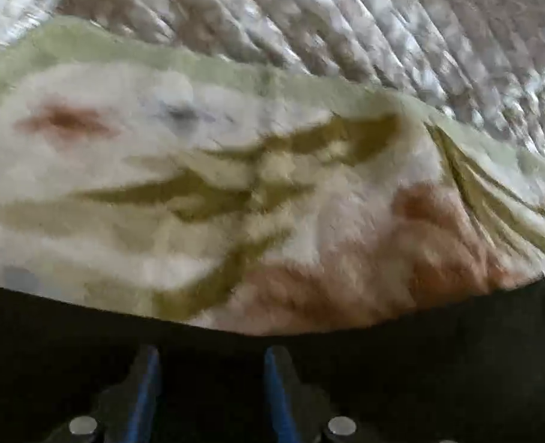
- the surface at (x=380, y=47) further than 6in from cam
(yes/no)
- Yes
- How far is the spot near (x=454, y=374) from me, looking through this camera? Reply in plain English.
- It's about 5.3in away.
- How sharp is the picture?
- It is soft and blurry, with little fine detail visible.
- Determine whether the surface at (x=191, y=246) or the floral fleece blanket near (x=155, y=157) is closer to the camera. Reply in plain English.
- The surface at (x=191, y=246) is the nearer one.
- how far away is the surface at (x=429, y=117) from the camera in this shot
Reply in plain English.
- About 13.3in.
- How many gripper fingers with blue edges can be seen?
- Two blue-edged fingers can be seen.
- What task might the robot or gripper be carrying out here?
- It seems to be handling or approaching a soft patterned cloth, though the exact task isn't clear.
